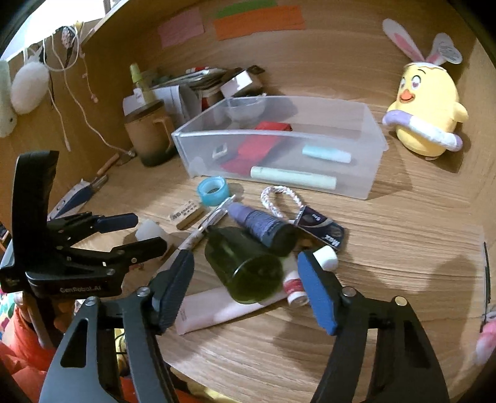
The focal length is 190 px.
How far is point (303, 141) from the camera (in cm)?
17.5
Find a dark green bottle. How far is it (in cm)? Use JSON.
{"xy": [245, 266], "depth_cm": 10.9}
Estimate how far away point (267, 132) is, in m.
0.186
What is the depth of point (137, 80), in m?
0.293
